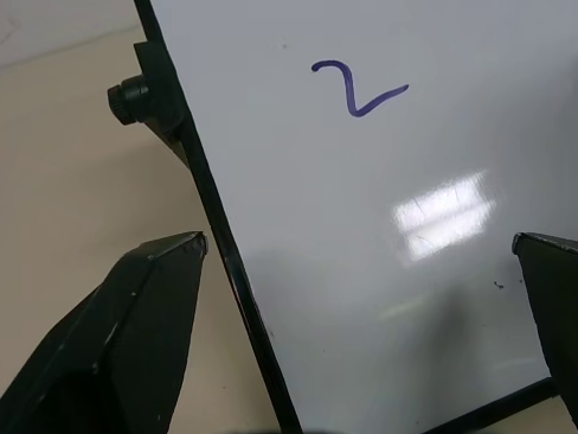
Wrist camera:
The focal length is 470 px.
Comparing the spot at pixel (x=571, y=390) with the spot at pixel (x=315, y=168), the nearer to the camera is the spot at pixel (x=571, y=390).
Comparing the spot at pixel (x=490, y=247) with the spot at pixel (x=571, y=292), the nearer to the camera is the spot at pixel (x=571, y=292).
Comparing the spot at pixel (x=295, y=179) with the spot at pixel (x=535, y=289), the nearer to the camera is the spot at pixel (x=535, y=289).
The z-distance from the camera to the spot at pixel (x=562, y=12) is 14 cm.
